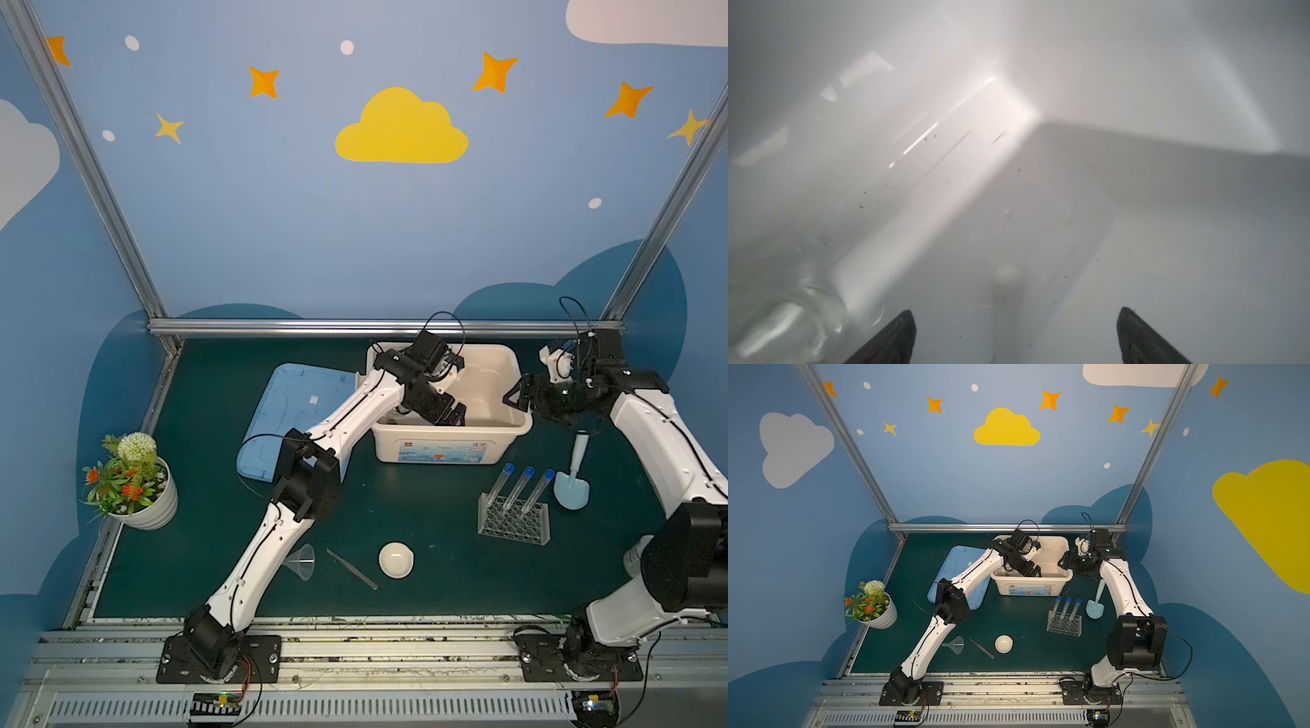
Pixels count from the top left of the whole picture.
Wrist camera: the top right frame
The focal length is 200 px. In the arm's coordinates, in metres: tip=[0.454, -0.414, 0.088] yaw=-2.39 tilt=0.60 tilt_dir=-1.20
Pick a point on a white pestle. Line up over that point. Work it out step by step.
White pestle: at (1007, 284)
Going straight down, the gripper lands at: (992, 277)
Gap right in the image ≈ 0.011 m
Gap up in the image ≈ -0.005 m
Image right, in the arm's axes = (cos(yaw), sin(yaw)) = (cos(-2.39), sin(-2.39)) = (-0.731, -0.683)
Image up, in the arm's axes = (-sin(yaw), cos(yaw)) = (0.683, -0.731)
Move = gap right × image right + gap up × image up = 0.011 × (-0.731, -0.683) + (-0.005) × (0.683, -0.731) = (-0.011, -0.004) m
Goal = tip + move = (0.454, -0.414) + (-0.011, -0.004) = (0.443, -0.418) m
Length of the move = √((-0.011)² + (-0.004)²) = 0.012 m
Already lined up (within 0.02 m)? 0.012 < 0.02, so yes
